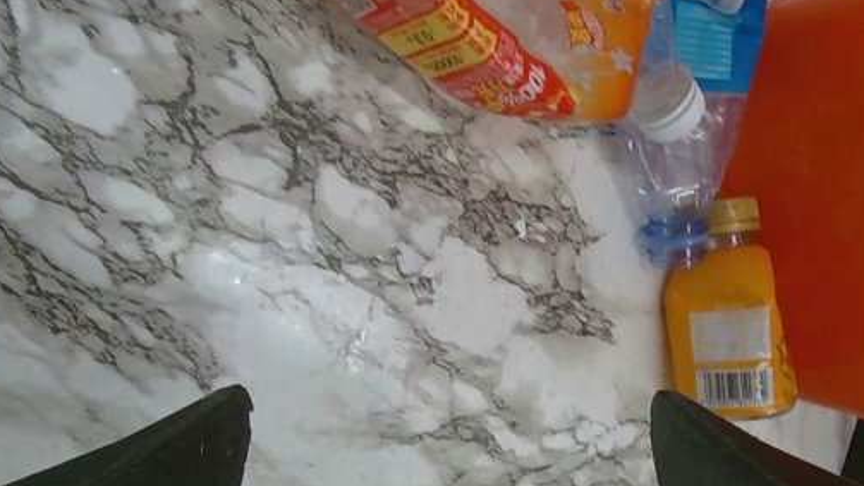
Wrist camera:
Should a centred tool travel towards or away from the right side of the frame to grab the small orange bottle at x=732, y=361?
Towards.
Which side of centre, right or left, is the only one the small orange bottle at x=732, y=361 is absent from?
Left.
